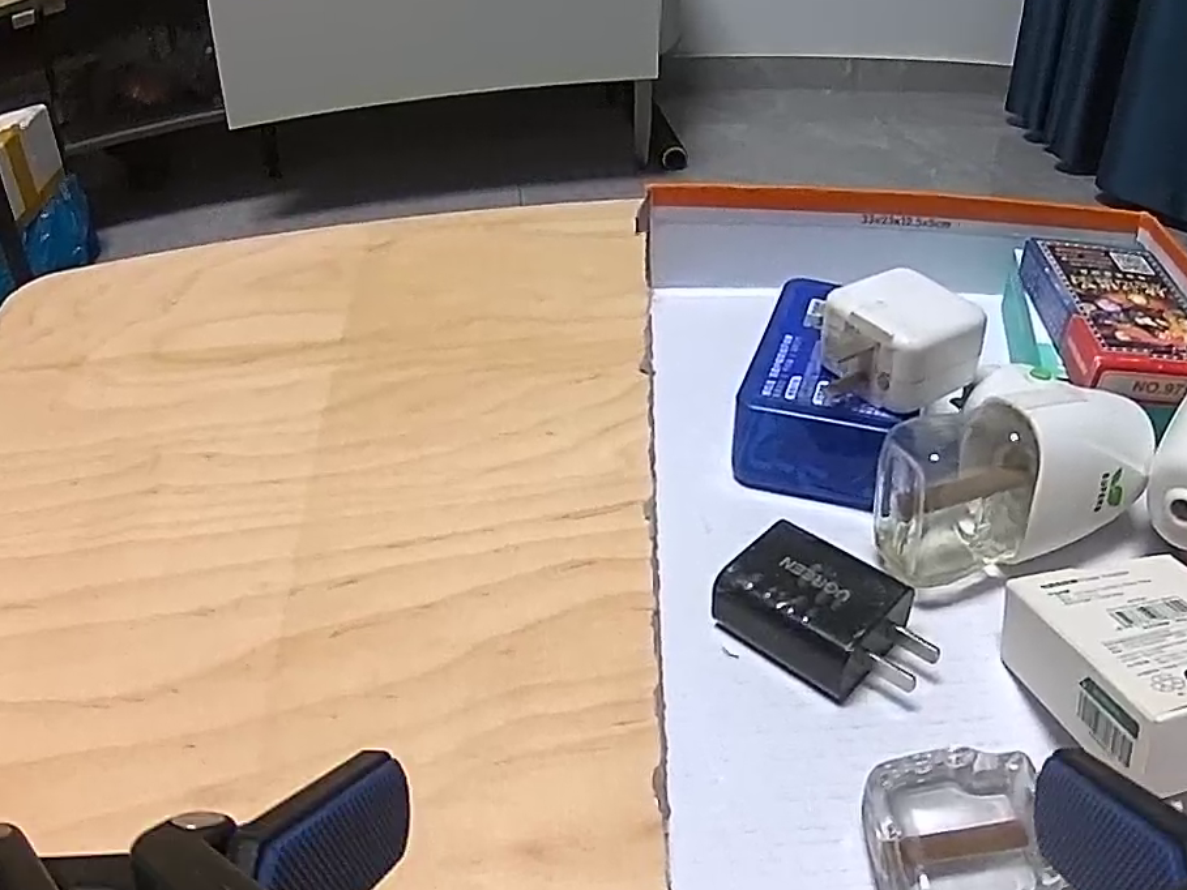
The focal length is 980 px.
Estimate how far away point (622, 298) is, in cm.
41.7
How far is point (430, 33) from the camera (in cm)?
112.4
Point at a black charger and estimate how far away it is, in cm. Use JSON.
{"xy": [797, 597], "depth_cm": 26.5}
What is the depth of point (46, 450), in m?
0.33
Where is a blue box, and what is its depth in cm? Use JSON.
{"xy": [805, 439], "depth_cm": 30.7}
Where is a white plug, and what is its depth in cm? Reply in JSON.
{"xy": [899, 338], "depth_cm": 28.6}
